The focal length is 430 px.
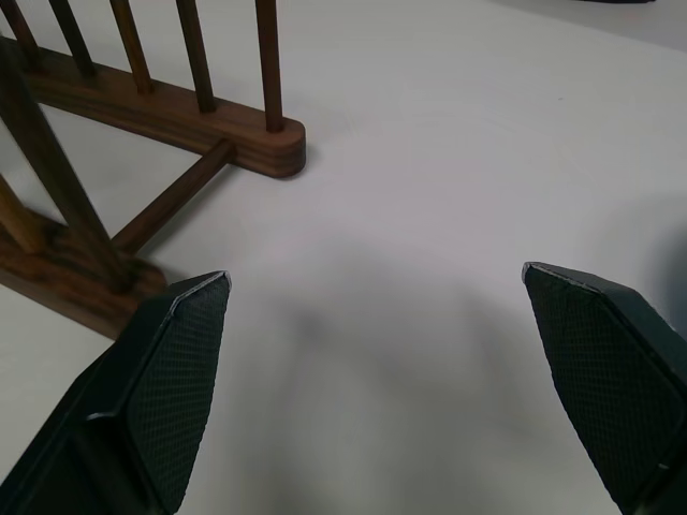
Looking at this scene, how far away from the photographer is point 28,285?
149 millimetres

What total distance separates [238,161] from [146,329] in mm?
156

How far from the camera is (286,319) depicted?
151 mm

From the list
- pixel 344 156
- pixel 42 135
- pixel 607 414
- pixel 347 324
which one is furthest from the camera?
pixel 344 156

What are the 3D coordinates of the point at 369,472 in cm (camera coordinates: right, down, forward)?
(0.9, 6.1, 11.8)

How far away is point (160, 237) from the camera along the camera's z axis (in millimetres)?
180

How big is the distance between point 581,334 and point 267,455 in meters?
0.09

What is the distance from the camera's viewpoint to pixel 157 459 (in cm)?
6.3

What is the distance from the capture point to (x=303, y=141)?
0.668ft

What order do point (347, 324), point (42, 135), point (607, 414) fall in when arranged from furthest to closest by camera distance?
1. point (347, 324)
2. point (42, 135)
3. point (607, 414)

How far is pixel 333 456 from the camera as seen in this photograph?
12.0cm

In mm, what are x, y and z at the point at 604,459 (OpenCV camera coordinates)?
(45, 35, 72)

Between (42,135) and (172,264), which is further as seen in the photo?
(172,264)

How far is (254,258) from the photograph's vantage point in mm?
172

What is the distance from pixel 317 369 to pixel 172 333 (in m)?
0.07

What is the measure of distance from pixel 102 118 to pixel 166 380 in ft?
0.72

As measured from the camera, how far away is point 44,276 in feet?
0.49

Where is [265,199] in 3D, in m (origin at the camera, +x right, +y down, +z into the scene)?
(-0.034, -0.027, 0.199)

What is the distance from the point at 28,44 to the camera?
233 mm

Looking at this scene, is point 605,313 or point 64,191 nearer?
point 605,313

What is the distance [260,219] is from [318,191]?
0.03m

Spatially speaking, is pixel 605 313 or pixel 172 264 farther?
pixel 172 264
